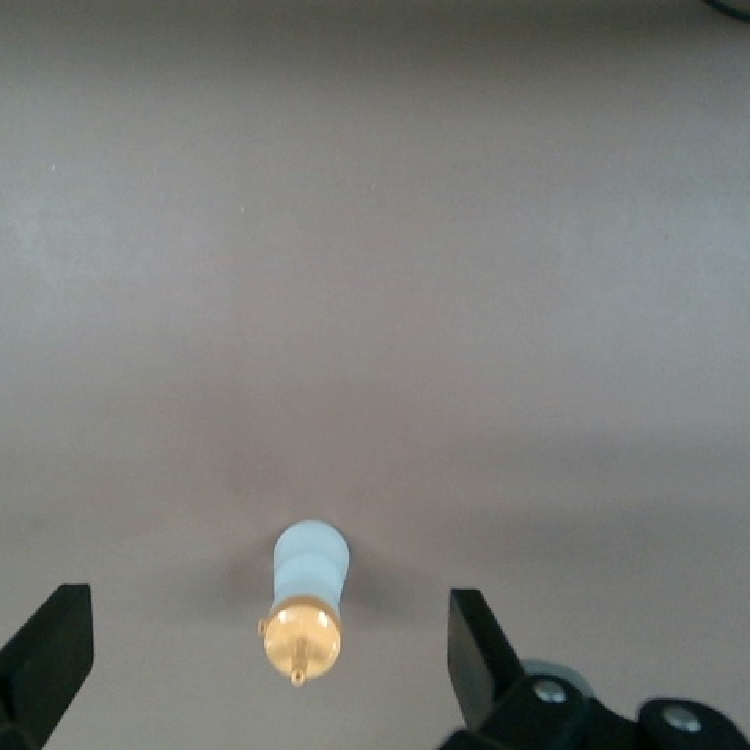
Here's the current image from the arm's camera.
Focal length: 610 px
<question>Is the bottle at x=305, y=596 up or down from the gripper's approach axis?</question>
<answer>down</answer>
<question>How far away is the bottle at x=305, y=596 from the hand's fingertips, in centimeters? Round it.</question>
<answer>29 cm</answer>
